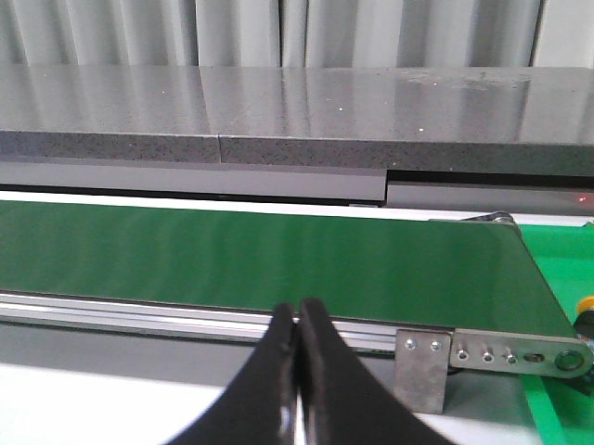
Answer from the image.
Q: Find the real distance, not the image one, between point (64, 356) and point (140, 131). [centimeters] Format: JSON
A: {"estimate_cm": 34.4}
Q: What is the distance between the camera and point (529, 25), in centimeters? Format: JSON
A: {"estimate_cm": 106.4}
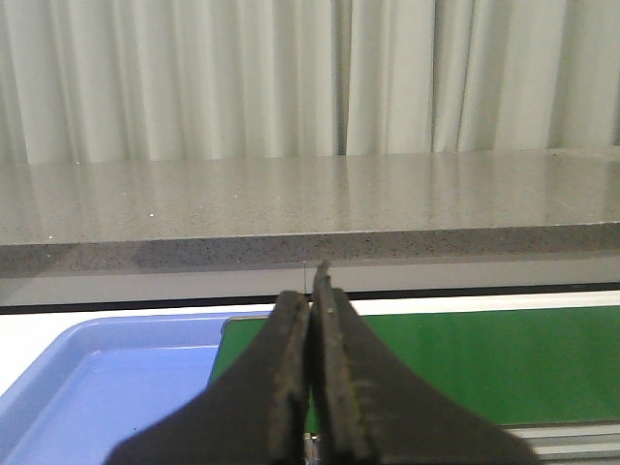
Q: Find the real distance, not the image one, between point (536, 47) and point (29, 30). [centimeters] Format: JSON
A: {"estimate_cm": 112.8}
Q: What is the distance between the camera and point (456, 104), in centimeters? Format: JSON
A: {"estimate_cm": 113.9}
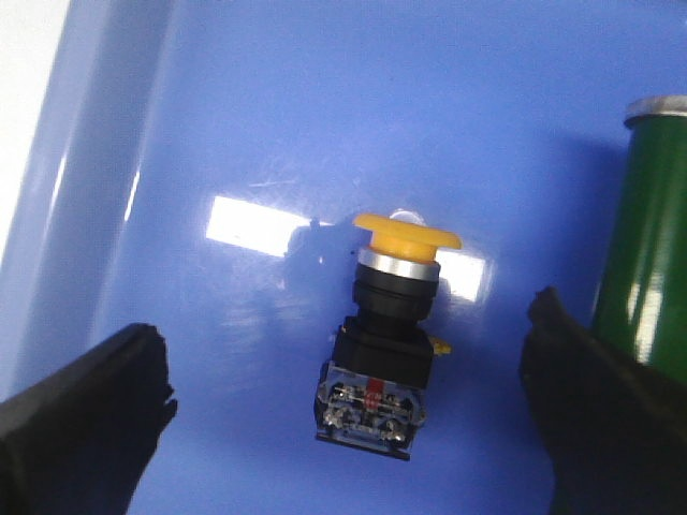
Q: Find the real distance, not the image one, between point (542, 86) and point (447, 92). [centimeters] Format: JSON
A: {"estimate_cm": 3.7}
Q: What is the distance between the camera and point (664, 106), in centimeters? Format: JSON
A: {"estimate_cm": 14.1}
